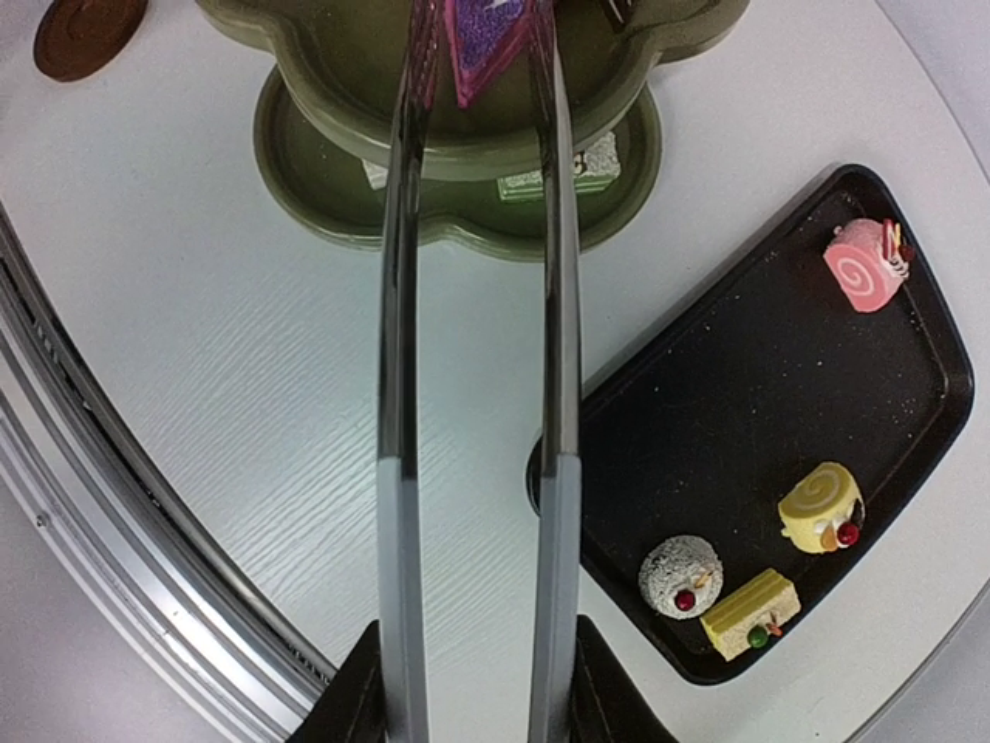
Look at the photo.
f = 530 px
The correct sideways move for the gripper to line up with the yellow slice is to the right.
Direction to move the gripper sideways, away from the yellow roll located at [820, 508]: left.
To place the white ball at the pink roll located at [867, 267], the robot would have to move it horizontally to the right in the image.
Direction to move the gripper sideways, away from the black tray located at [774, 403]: left.
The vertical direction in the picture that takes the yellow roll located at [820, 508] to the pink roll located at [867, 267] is up.
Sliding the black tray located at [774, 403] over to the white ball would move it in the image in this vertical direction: down.
